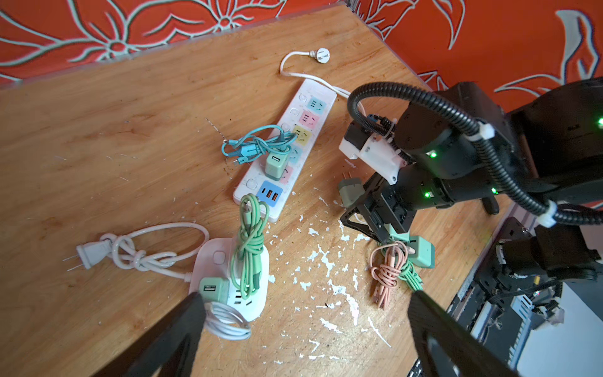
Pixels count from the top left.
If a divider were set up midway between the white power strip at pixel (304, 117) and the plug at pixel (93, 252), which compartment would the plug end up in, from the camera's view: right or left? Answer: left
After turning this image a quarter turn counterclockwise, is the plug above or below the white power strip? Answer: below
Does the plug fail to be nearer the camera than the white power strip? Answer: no
